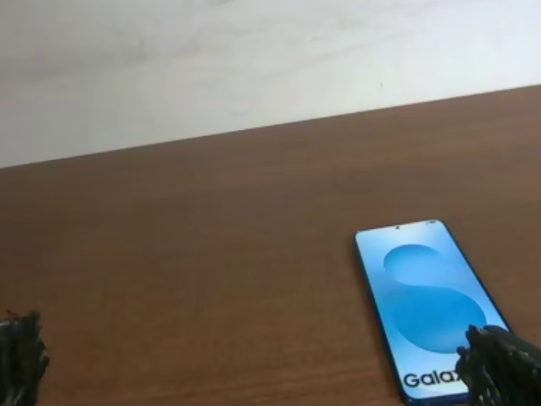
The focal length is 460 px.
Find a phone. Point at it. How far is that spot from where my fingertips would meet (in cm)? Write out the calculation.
Where the fingertips would meet: at (256, 345), depth ≈ 9.5 cm
Phone: at (432, 297), depth ≈ 30.9 cm
Forward = object depth − fingertip depth = 30.9 − 9.5 = 21.4 cm
Right of the fingertips ≈ 11.7 cm
Down from the fingertips ≈ 4.4 cm
Distance = √(forward² + right² + down²) = √(21.4² + 11.7² + 4.4²) = 24.8 cm
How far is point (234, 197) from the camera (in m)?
0.482
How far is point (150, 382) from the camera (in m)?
0.297
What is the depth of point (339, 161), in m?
0.508
